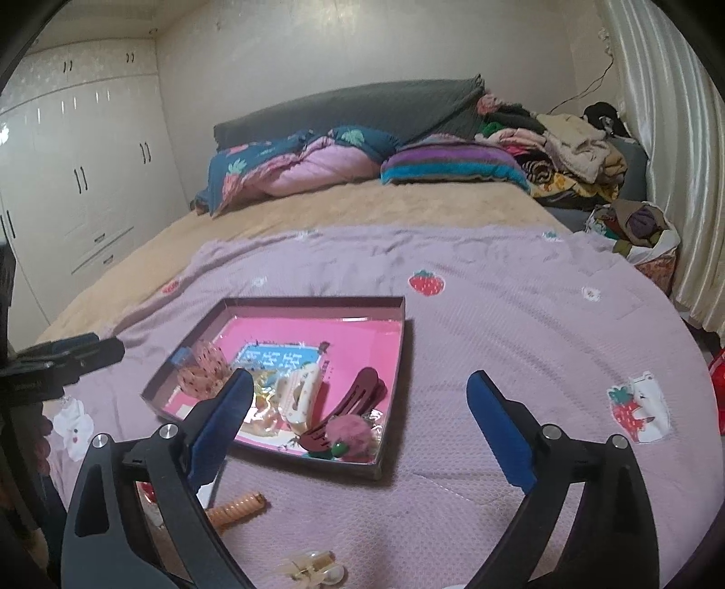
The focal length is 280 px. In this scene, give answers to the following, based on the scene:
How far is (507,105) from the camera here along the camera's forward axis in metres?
1.34

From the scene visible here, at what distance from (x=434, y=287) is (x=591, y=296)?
265mm

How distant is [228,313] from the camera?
44.2 cm

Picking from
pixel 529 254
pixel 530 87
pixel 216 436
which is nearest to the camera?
pixel 216 436

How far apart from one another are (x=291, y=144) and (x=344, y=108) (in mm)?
802

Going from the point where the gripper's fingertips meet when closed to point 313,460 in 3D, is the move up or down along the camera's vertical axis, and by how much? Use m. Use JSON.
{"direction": "down", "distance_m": 0.092}

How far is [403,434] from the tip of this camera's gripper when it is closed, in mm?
143

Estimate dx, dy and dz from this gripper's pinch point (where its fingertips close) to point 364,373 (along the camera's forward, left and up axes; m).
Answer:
(0.147, -0.003, -0.040)

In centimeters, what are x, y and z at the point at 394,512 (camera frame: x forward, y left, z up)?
(17.3, -2.7, -17.2)

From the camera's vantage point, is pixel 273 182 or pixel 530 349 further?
pixel 273 182

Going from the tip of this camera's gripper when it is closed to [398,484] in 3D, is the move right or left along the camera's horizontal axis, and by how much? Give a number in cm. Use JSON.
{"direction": "right", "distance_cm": 3.1}

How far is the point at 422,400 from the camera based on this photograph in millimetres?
261

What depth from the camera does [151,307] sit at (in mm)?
484

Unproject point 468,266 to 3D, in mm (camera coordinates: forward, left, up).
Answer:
(458, -189, 55)

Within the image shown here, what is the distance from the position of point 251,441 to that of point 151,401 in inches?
6.41

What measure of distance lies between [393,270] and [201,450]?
44.3 centimetres

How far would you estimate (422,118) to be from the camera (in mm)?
1614

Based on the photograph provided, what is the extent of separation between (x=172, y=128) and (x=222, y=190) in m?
1.92

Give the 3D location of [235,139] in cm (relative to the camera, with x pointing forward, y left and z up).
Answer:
(188.8, 104.1, 132.1)

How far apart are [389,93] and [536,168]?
1162 mm

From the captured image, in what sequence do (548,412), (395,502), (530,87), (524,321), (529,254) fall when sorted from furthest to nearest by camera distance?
(530,87), (529,254), (524,321), (548,412), (395,502)

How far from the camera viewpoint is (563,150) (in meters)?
1.08

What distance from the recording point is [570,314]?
307mm

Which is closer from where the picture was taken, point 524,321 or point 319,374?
point 319,374

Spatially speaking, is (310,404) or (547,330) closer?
(310,404)

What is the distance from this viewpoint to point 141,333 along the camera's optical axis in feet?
1.37

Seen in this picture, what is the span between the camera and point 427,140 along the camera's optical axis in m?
1.19
